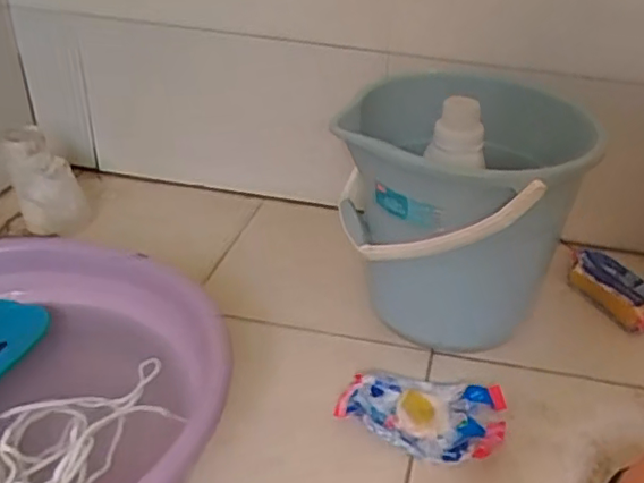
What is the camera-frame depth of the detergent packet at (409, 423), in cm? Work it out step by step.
Edge pixels: (334, 408), (505, 429)
True size parallel to the image plane ~ 17.7 cm
Size in the image = sqrt((505 - 334)**2 + (429 - 408)**2) = 172 px
Focal length ~ 670 px
Depth = focal length * true size / size in the image = 670 * 17.7 / 172 = 68.9 cm
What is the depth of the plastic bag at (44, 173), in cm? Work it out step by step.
Edge pixels: (25, 125), (64, 235)
True size parallel to the image plane ~ 15.3 cm
Size in the image = sqrt((64 - 25)**2 + (235 - 125)**2) = 117 px
Depth = focal length * true size / size in the image = 670 * 15.3 / 117 = 87.6 cm
